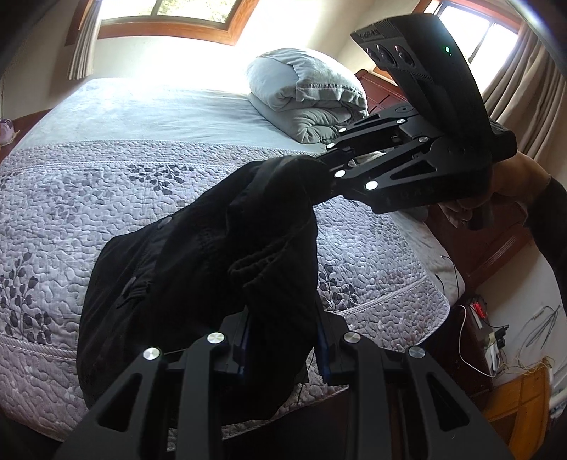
Q: The surface at (x=371, y=311) vs the bed at pixel (x=116, y=198): is the first one farther from the camera? (Y/N)
A: Y
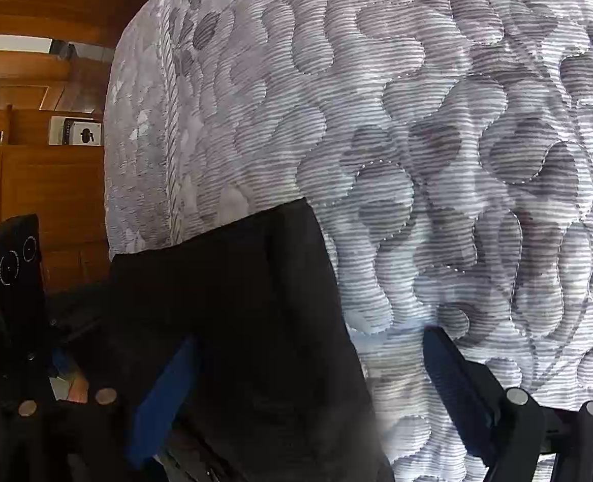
Q: The surface at (x=99, y=207) vs the surface at (x=179, y=13): is the first one farther from the camera? (Y/N)
A: Y
